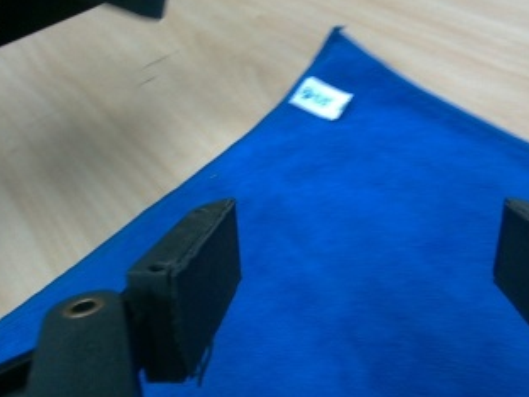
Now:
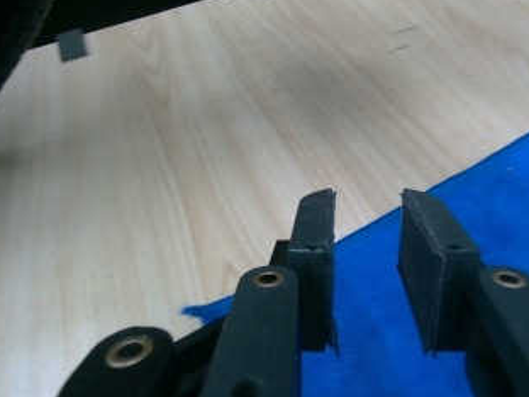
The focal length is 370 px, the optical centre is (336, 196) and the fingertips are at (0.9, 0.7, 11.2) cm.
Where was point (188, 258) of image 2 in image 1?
out of view
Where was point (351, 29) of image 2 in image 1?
[103, 72]
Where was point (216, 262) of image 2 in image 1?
out of view
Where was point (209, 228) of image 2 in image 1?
out of view
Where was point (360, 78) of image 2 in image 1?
[102, 119]
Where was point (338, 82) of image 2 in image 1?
[80, 128]
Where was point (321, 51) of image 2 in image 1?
[69, 100]
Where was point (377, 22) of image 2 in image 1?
[129, 60]
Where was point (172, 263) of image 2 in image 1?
out of view
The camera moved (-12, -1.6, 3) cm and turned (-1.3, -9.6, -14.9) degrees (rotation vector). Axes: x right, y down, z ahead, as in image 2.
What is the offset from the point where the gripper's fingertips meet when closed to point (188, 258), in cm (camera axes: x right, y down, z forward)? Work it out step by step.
Match in image 1: out of view, so can't triangulate
Estimated depth ≈ 18.1 cm
Right of the camera = (x - centre x) * depth / focal length = (188 - 336) * 18.1 / 370 = -7.2 cm
Down from the camera = (y - centre y) * depth / focal length = (258 - 196) * 18.1 / 370 = 3.0 cm
From the fingertips = (right, down, depth) - fingertips = (-7.2, 3.0, 18.1) - (0.9, 0.7, 11.2) = (-8.1, 2.3, 6.9) cm
If I closed now, would that point be between the fingertips? no
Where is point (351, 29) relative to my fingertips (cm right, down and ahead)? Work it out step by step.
Match in image 1: (103, 72)
Lens distortion: small
Without the rotation = (103, 72) rotated by (1.3, 9.6, 14.9) degrees = (216, 28)
Shift in x = 216 - 351 = -135 px
Pixels from centre = 216 - 336 = -120 px
Depth = (focal length * move right - pixels from centre * move ahead) / shift = (370 * (-12) - (-120) * 3) / (-135) = (-4440 - (-360)) / (-135) = -4080 / (-135) = 30.2 cm
Right of the camera = (x - centre x) * depth / focal length = (351 - 336) * 30.2 / 370 = 1.2 cm
Down from the camera = (y - centre y) * depth / focal length = (29 - 196) * 30.2 / 370 = -13.6 cm
From the fingertips = (right, down, depth) - fingertips = (1.2, -13.6, 30.2) - (0.9, 0.7, 11.2) = (0.3, -14.3, 19.0) cm
If I closed now, would that point be between the fingertips? no
